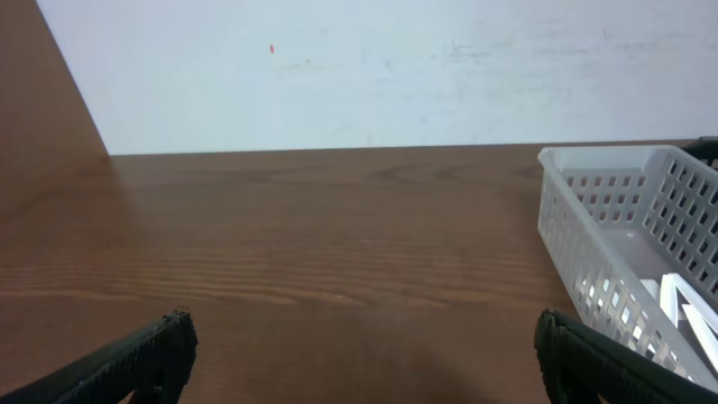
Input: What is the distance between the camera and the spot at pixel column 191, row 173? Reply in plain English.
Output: 581 mm from the camera.
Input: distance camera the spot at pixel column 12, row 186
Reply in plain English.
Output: Somewhere near 507 mm.
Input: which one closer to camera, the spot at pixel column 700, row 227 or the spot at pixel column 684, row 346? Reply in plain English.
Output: Going with the spot at pixel column 684, row 346.
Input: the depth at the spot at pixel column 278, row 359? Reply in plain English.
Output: Its depth is about 280 mm.
